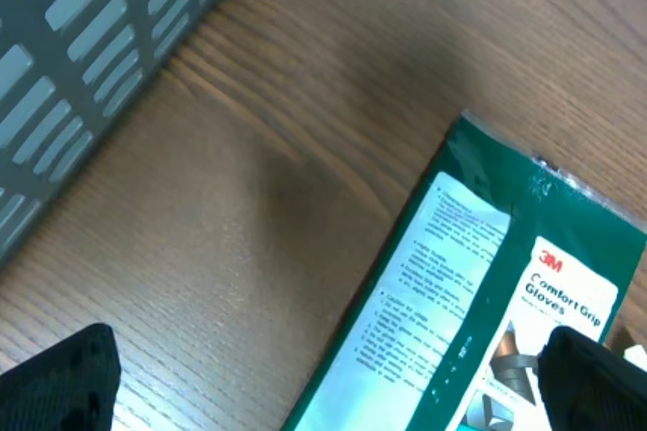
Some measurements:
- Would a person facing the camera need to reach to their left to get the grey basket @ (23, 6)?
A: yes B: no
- B
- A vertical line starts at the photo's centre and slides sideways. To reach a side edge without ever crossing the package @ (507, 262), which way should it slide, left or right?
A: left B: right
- A
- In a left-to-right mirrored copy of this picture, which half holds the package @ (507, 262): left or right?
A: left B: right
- A
